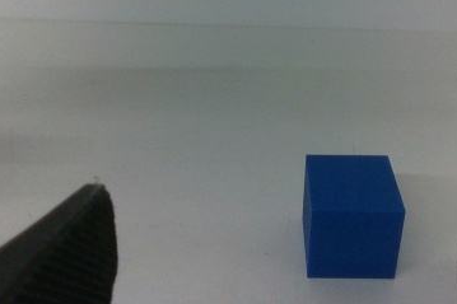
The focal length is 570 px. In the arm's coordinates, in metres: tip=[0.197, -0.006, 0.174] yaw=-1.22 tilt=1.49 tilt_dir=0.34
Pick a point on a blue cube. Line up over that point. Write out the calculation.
Blue cube: pixel (353, 200)
Spot straight below the gripper: below the picture
Gap right in the picture: about 0.045 m
Gap up in the picture: about 0.159 m
Picture right, in the arm's axes = (cos(yaw), sin(yaw)) = (cos(-1.22), sin(-1.22)) = (0.344, -0.939)
Picture up, in the arm's axes = (-sin(yaw), cos(yaw)) = (0.939, 0.344)
Move = gap right * picture right + gap up * picture up = 0.045 * (0.344, -0.939) + 0.159 * (0.939, 0.344) = (0.165, 0.012) m
New position = tip + move = (0.197, -0.006) + (0.165, 0.012) = (0.362, 0.006) m
Distance to move = sqrt(0.165^2 + 0.012^2) = 0.165 m
Lined up to begin with (within 0.02 m)? 0.165 >= 0.02, so no
